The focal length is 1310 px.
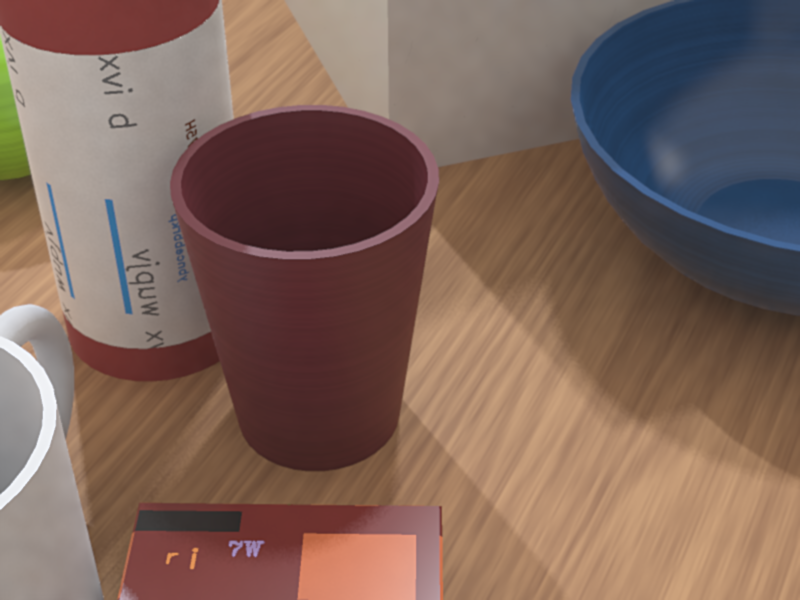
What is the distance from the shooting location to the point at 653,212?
1.367ft

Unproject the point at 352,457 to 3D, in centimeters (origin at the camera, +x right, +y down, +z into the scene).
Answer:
(-1.5, 4.8, 40.3)

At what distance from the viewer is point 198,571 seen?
0.34m

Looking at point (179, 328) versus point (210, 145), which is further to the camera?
point (179, 328)

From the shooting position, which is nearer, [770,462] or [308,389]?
[308,389]

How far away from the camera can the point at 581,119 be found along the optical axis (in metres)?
0.45

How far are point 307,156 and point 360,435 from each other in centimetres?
8.6

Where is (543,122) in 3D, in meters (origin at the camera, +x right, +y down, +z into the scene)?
(0.058, -0.072, 0.534)

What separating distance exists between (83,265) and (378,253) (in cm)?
11.2

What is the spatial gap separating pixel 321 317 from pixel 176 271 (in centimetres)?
7.5

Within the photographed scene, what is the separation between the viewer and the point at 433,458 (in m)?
0.41

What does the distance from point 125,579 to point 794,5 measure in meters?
0.34

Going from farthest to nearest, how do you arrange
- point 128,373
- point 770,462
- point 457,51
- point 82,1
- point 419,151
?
point 457,51 > point 128,373 > point 770,462 > point 419,151 > point 82,1

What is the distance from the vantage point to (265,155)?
1.296 feet

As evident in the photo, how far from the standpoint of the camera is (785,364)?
440 millimetres

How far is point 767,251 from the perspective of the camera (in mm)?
396

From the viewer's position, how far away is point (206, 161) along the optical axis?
0.38 m
